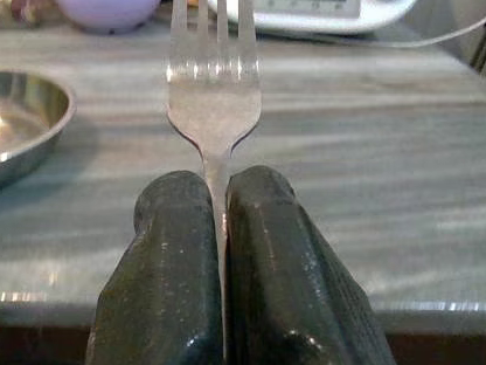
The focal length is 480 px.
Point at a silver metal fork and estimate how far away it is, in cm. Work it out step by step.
Position in the image: (214, 81)
Edges: (173, 124), (255, 124)
Size in pixels = 255 - 173 = 82 px
True size: about 2.2 cm
Depth = focal length * true size / size in pixels = 480 * 2.2 / 82 = 12.9 cm
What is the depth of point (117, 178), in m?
0.290
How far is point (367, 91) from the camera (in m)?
0.422
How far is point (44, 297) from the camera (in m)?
0.211
